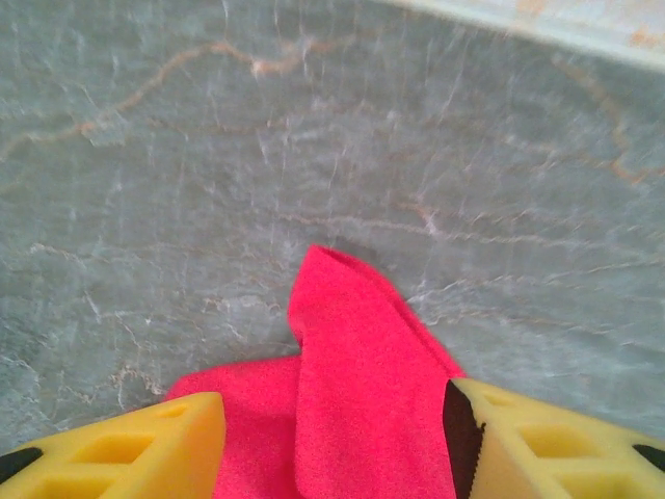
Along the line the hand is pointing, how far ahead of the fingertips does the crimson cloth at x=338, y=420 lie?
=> 0.048 m.
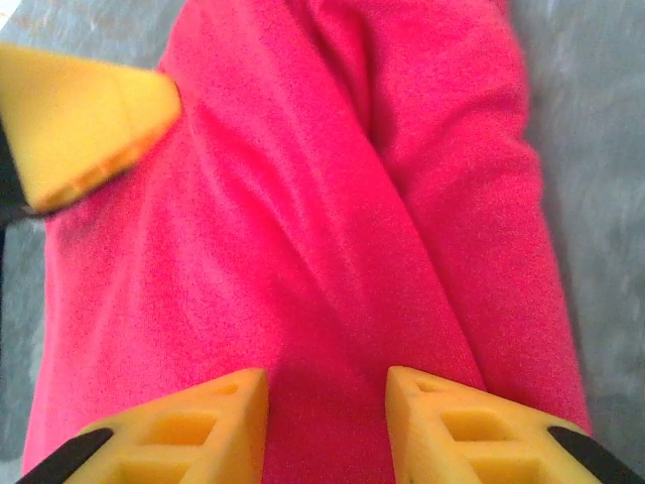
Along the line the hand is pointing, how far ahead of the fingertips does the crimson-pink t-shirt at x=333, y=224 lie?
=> 0.019 m.
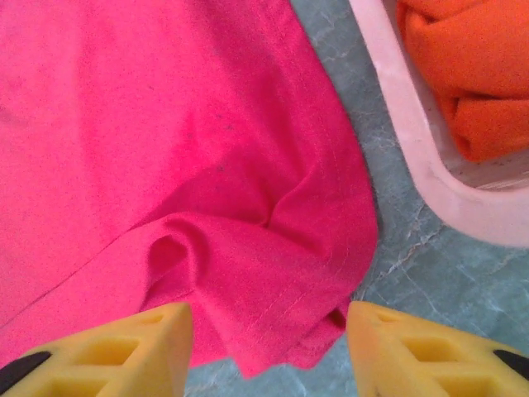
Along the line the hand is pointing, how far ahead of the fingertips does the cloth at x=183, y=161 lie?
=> 0.119 m.
